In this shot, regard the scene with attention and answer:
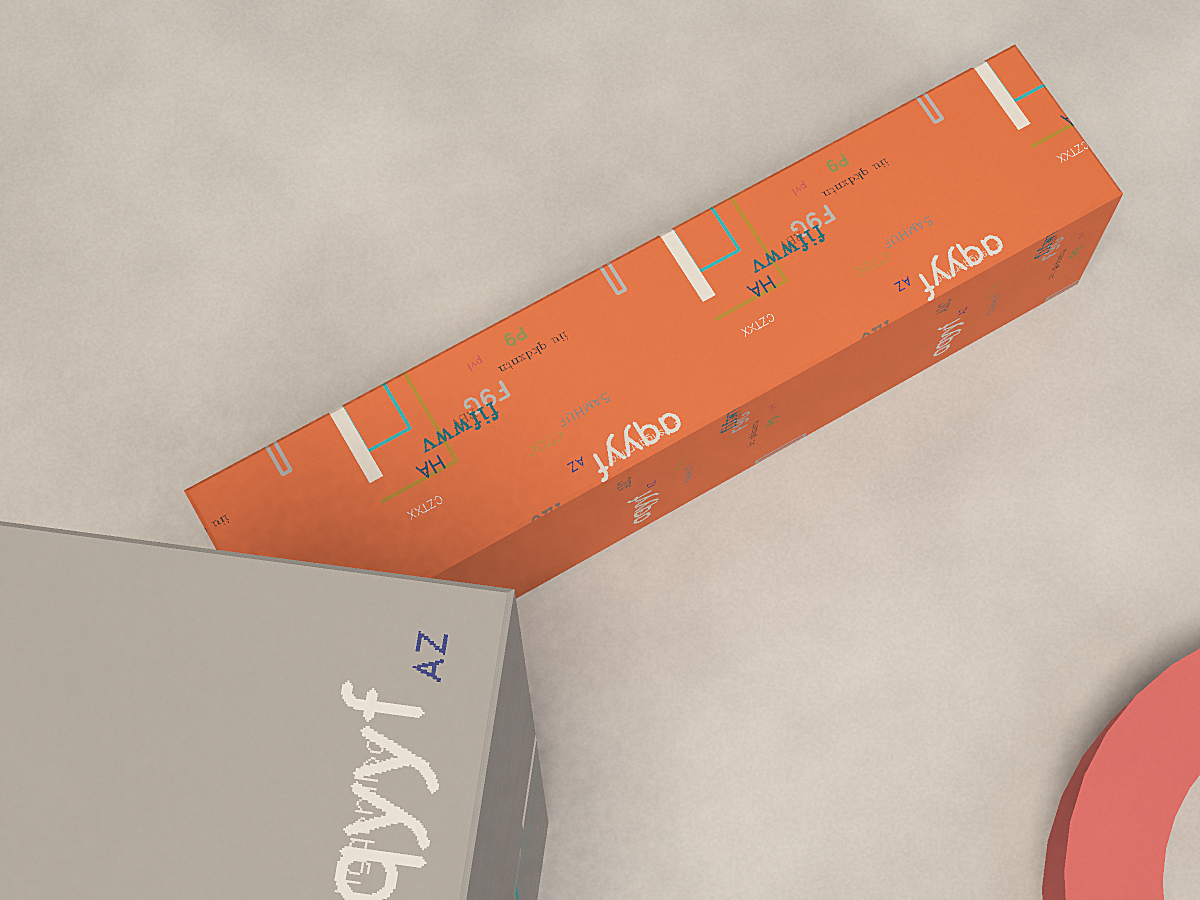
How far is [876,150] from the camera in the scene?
18.37 inches

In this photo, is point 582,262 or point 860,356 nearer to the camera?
point 860,356

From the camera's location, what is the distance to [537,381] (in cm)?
45.0

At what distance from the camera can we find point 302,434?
44.7 cm

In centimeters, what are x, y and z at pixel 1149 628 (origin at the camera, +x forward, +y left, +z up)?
(48.4, -11.9, -3.9)

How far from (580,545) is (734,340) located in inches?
2.26

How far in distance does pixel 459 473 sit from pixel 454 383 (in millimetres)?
19

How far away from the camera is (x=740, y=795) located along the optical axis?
472 millimetres

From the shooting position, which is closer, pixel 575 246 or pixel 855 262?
pixel 855 262

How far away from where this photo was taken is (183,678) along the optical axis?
0.953 ft

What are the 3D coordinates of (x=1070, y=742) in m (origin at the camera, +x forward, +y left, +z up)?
(0.476, -0.100, -0.062)

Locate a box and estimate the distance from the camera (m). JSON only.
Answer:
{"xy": [690, 349], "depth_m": 0.452}

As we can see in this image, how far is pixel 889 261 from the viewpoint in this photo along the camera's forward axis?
0.459 meters

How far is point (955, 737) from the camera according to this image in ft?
1.563

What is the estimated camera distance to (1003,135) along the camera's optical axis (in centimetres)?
46.8

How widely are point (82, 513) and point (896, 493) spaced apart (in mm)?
179

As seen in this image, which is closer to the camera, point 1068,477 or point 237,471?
point 237,471

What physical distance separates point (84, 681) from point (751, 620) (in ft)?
0.717
